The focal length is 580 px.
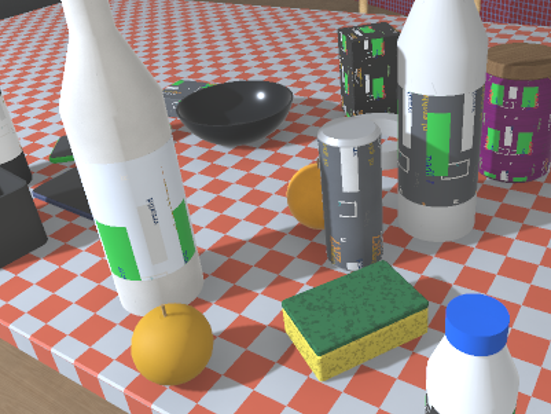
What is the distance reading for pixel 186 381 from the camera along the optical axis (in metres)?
0.428

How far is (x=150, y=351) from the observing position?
1.350 feet

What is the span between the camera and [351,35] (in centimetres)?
74.6

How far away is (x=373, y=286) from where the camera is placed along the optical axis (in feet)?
1.501

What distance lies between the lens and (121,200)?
445 millimetres

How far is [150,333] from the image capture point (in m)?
0.416

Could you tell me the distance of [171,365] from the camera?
0.411 m

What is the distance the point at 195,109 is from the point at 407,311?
492mm

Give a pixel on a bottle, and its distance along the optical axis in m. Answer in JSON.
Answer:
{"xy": [470, 409], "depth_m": 0.282}

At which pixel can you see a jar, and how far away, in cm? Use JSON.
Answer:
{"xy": [520, 112], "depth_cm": 57.0}

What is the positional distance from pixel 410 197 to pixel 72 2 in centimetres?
33.0

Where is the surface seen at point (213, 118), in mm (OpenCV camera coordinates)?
(-88, -126, 830)

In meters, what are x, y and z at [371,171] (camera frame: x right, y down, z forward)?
(0.080, -0.030, 0.472)

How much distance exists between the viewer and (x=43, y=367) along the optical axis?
1.517m
